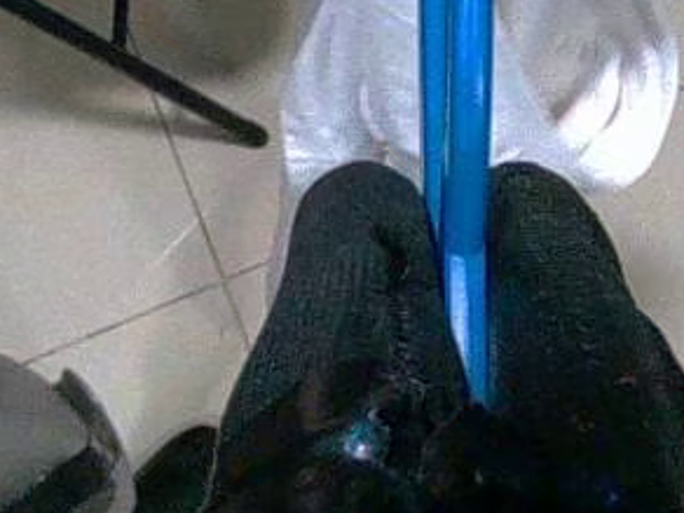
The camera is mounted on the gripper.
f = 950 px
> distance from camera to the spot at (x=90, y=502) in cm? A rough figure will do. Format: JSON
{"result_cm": 52}
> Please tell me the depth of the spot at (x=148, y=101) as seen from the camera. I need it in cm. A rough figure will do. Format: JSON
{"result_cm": 101}
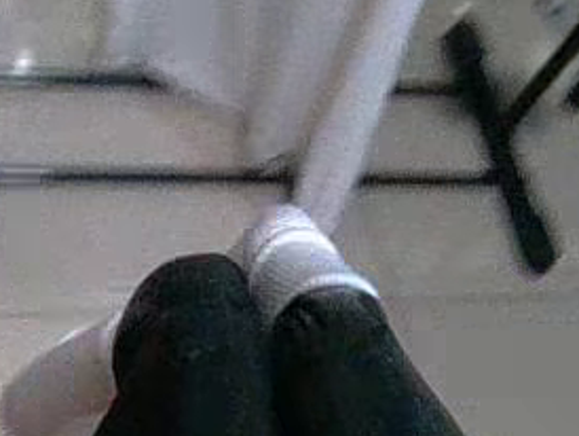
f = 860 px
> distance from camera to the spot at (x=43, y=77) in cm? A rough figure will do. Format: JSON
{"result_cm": 100}
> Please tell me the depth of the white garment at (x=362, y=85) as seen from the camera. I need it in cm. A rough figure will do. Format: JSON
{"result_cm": 80}
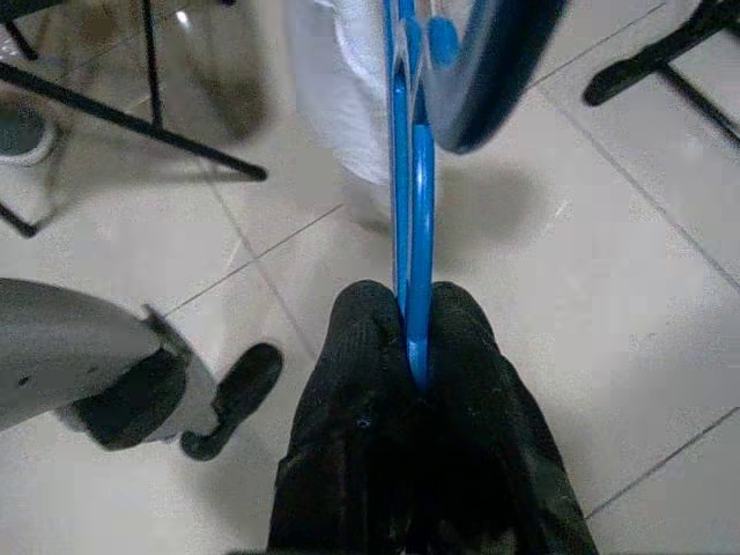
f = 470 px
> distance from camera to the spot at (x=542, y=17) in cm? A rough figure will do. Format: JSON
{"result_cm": 6}
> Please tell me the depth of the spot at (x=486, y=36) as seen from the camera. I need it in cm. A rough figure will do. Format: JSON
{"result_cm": 6}
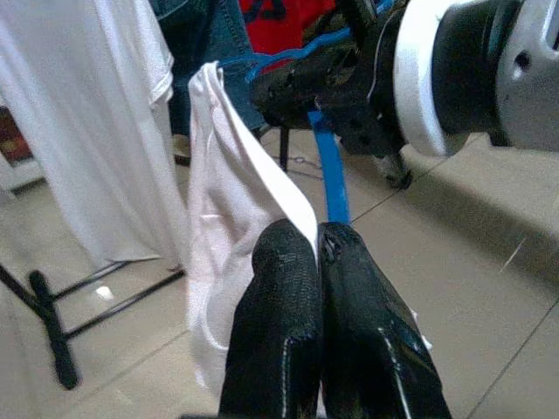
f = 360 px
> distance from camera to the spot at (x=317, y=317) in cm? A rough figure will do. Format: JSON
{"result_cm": 6}
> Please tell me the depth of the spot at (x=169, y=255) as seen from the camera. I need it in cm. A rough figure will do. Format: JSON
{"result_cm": 95}
